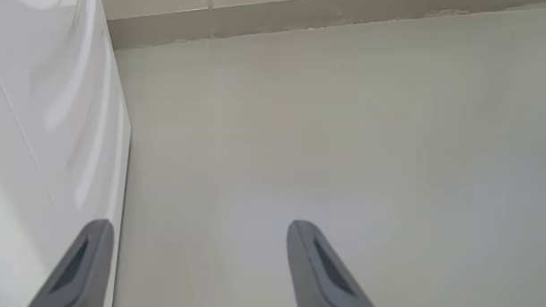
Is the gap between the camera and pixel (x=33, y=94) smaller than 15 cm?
no
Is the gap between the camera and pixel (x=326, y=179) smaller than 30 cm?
no
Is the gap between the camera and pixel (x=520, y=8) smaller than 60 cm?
no
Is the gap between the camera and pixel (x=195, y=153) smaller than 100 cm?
yes
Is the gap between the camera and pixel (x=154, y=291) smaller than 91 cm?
yes
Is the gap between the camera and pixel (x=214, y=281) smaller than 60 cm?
yes
